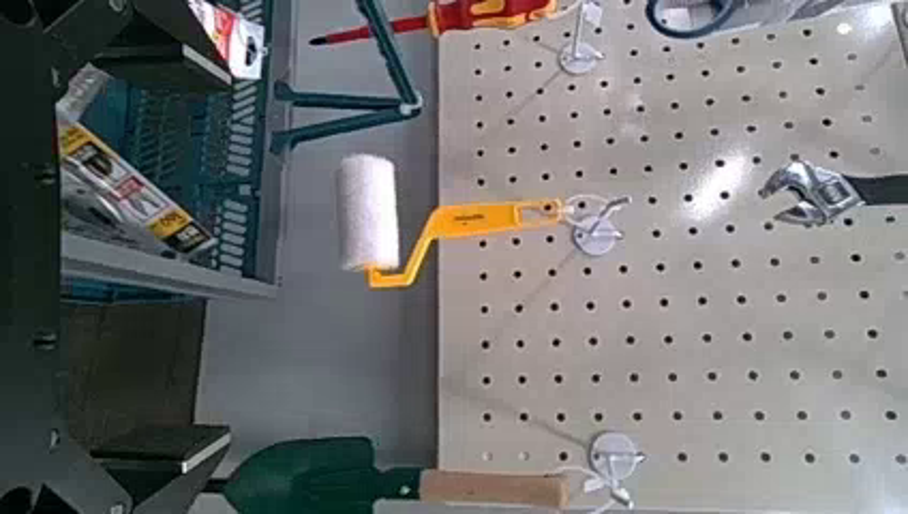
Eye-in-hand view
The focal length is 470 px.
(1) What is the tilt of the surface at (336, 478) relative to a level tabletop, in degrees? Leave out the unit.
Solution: 19
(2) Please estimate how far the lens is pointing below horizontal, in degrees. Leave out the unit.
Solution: 73
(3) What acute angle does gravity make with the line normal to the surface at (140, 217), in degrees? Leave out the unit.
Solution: 65
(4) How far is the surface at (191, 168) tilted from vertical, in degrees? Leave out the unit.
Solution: 87
